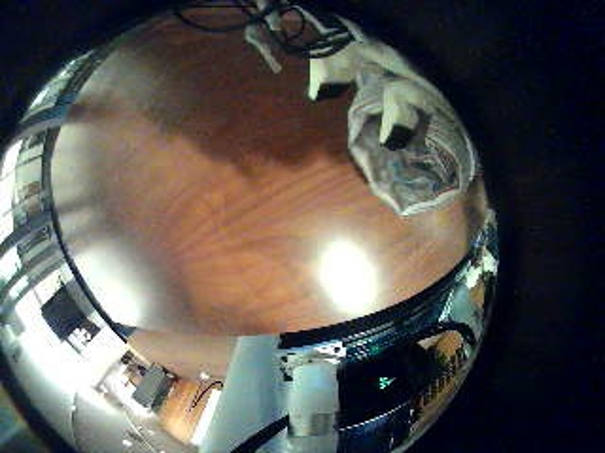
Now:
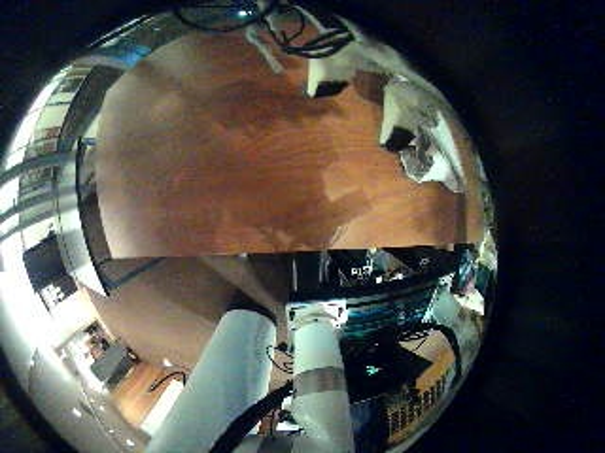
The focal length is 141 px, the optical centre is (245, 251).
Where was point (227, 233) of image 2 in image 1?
[183, 321]
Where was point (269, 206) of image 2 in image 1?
[206, 301]
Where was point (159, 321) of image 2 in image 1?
[187, 341]
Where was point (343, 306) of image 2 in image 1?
[339, 346]
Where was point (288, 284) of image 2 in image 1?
hidden
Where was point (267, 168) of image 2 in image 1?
[183, 263]
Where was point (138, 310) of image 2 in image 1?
[166, 335]
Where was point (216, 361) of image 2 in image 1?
[243, 377]
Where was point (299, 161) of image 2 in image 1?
[215, 245]
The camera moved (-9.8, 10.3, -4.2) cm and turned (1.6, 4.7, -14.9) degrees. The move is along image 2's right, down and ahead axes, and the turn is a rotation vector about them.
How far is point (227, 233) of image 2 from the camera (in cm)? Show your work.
Same point in image 1: (183, 321)
Lens distortion: too large to triangulate
Depth by eye ≈ 20.7 cm
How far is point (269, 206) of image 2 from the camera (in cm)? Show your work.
Same point in image 1: (206, 301)
Lens distortion: small
Without the rotation = (206, 301) rotated by (-1.6, -4.7, 14.9) degrees = (180, 293)
Disparity in x = 180 - 269 = -89 px
Pixels from centre = 180 - 245 = -65 px
Depth = (focal length · move right - pixels from centre · move ahead) / disparity = (141 · (-9.8) - (-65) · (-4.2)) / (-89) = (-1381.8 - 273) / (-89) = -1654.8 / (-89) = 18.6 cm
